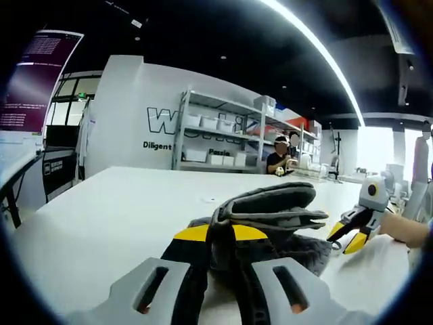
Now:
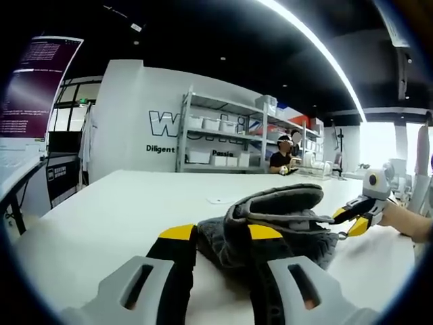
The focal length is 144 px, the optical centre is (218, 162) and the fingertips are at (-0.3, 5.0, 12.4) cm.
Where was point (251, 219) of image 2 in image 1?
[234, 220]
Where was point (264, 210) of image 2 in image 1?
[249, 210]
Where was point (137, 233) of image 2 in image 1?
[136, 230]
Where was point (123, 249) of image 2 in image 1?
[122, 247]
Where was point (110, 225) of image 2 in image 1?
[105, 220]
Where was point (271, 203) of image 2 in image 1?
[257, 203]
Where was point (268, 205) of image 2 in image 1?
[253, 205]
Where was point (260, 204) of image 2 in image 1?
[243, 205]
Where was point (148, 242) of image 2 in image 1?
[149, 240]
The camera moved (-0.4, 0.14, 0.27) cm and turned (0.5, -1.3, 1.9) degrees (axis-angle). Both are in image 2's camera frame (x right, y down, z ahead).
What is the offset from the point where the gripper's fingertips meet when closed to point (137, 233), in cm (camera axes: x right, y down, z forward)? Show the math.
In image 1: (136, 230)
Lens distortion: too large to triangulate
Depth ≈ 20.7 cm
Right of the camera ≈ -14.8 cm
Down from the camera ≈ 13.1 cm
From the fingertips = (right, down, depth) - fingertips = (-14.8, 13.1, 20.7) - (-0.3, 5.0, 12.4) = (-14.5, 8.1, 8.3) cm
Between the fingers? no
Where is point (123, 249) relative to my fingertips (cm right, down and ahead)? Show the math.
In image 1: (122, 247)
Lens distortion: too large to triangulate
Depth ≈ 15.2 cm
Right of the camera ≈ -14.6 cm
Down from the camera ≈ 13.4 cm
From the fingertips = (right, down, depth) - fingertips = (-14.6, 13.4, 15.2) - (-0.3, 5.0, 12.4) = (-14.3, 8.4, 2.8) cm
Between the fingers? no
